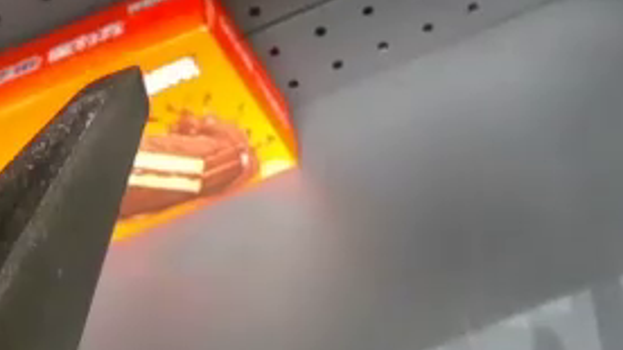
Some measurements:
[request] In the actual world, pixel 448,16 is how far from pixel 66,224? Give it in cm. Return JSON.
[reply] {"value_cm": 29.6}
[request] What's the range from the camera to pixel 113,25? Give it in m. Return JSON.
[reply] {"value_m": 0.327}
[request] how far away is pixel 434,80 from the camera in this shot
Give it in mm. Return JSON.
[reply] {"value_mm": 371}
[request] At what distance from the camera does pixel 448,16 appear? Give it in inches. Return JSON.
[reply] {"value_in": 14.4}
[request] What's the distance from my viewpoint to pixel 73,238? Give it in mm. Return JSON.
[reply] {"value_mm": 103}
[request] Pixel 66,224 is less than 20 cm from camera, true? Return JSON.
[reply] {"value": true}
